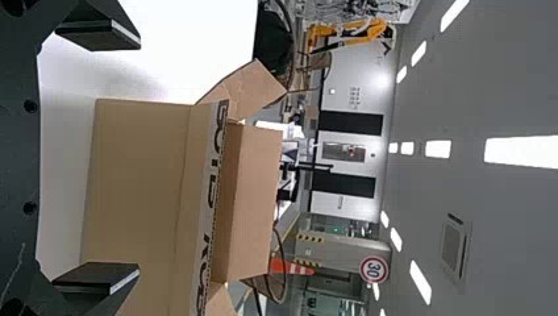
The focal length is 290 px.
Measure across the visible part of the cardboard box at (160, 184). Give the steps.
Real size ≈ 24.7 cm
Edge pixels: (90, 178), (274, 196)
Size in pixels = √((274 - 90)² + (196 - 178)²) = 185 px
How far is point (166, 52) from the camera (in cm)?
39.8
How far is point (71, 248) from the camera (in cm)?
29.2
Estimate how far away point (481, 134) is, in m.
3.55
